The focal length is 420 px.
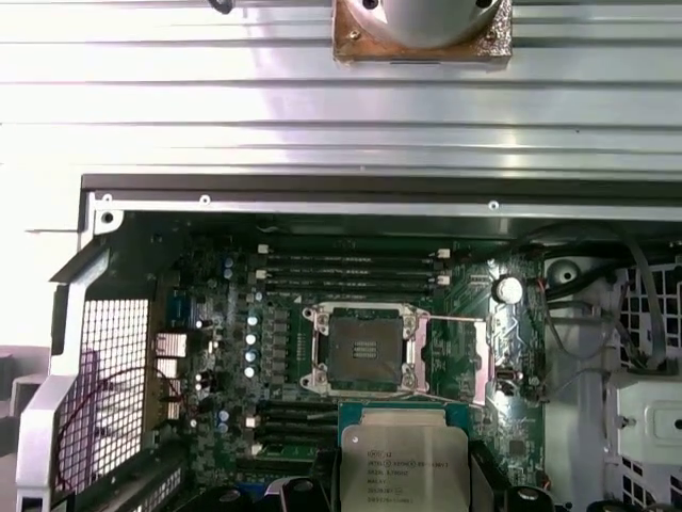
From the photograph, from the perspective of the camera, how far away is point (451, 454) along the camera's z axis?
5.13 inches

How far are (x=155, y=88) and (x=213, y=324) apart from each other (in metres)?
0.228

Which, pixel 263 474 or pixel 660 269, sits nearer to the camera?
pixel 660 269

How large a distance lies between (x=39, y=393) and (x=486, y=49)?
401mm

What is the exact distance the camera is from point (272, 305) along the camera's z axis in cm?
34.4

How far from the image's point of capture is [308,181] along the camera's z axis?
201 mm

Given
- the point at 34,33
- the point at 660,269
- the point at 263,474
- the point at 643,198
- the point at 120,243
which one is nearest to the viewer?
the point at 643,198

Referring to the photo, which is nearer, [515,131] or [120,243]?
[120,243]

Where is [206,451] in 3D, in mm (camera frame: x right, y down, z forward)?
(-109, 156, 341)

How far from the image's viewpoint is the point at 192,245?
1.169ft

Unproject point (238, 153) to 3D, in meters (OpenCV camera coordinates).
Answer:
(-0.092, -0.097, 0.379)

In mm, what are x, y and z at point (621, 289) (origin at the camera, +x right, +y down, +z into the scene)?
(227, 23, 336)

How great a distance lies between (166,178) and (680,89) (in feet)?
1.388

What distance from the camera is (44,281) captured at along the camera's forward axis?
20.9cm

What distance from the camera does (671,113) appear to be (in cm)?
35.9

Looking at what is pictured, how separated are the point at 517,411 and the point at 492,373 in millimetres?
38

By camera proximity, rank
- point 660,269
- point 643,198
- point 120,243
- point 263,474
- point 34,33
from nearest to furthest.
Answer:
point 643,198 < point 120,243 < point 660,269 < point 263,474 < point 34,33

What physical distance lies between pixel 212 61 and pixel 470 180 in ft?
0.986

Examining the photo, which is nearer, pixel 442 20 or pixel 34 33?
pixel 442 20

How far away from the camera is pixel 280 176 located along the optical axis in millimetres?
202

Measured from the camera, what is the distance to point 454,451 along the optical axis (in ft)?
0.428

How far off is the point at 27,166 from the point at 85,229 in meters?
0.044

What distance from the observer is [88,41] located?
15.63 inches
